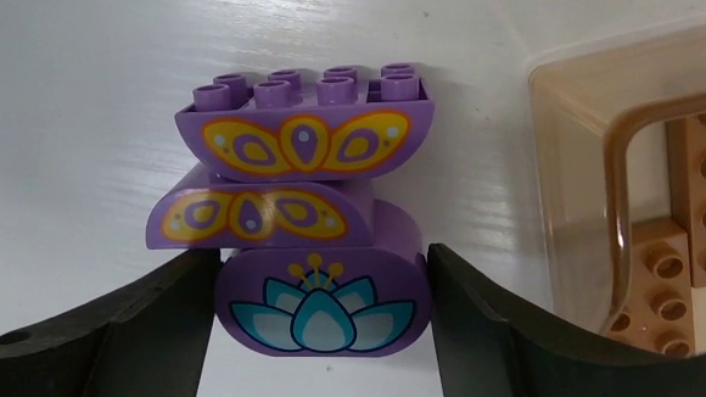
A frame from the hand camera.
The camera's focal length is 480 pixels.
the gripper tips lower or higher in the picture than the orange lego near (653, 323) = higher
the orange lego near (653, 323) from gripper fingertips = 11 centimetres
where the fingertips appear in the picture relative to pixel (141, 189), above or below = below
